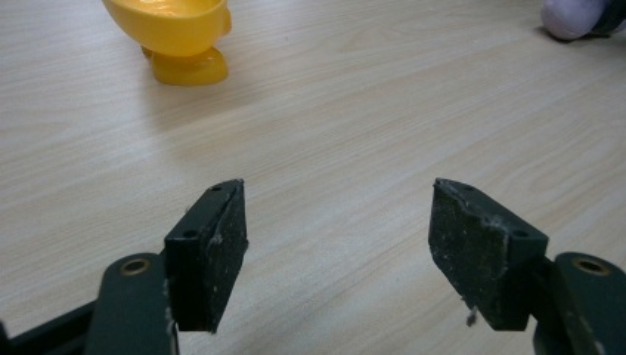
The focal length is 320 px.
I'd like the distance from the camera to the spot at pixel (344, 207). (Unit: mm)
Around 169 mm
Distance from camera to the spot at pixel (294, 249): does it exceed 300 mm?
No
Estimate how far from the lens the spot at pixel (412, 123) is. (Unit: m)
Around 0.225 m
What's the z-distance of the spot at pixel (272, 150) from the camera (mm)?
Around 191 mm
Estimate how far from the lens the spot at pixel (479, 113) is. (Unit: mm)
Around 244 mm
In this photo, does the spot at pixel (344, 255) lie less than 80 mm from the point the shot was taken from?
No
